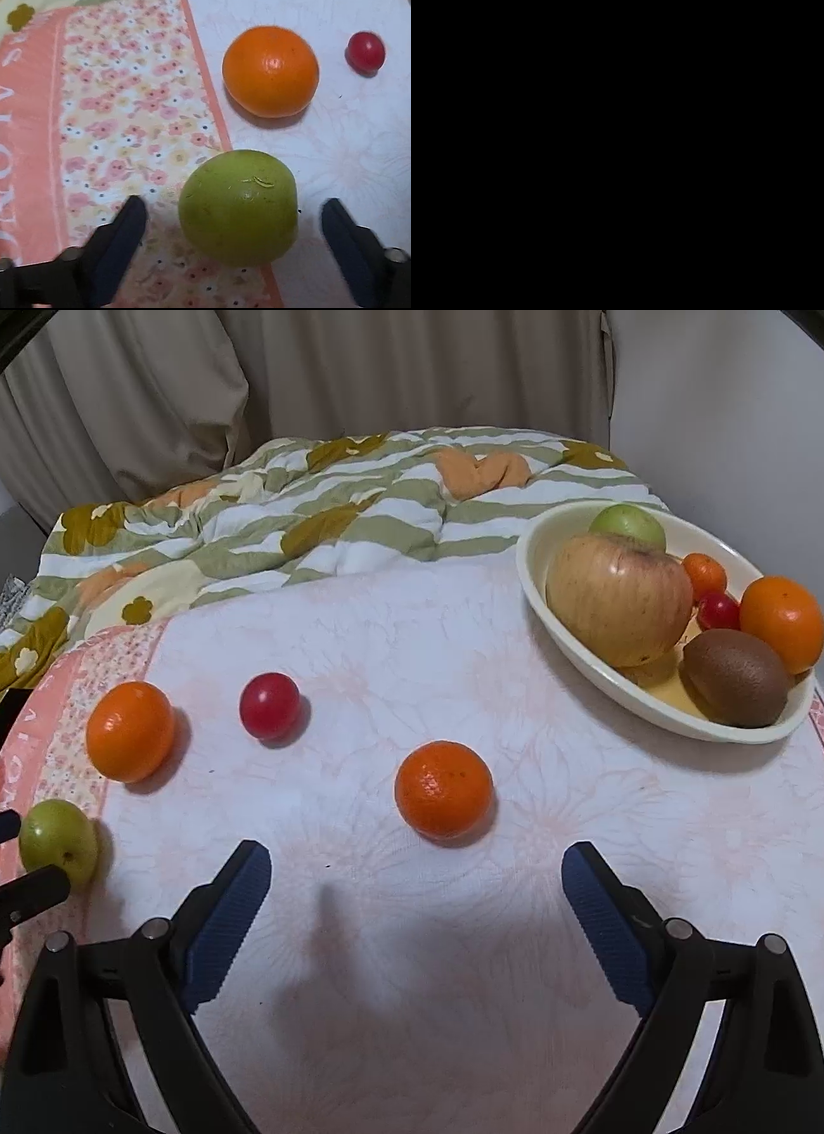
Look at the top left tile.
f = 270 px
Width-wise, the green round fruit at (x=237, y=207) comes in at fifty millimetres.
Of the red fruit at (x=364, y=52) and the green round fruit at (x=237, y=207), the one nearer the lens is the green round fruit.
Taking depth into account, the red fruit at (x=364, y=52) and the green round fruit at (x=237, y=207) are one hundred fifty-three millimetres apart.
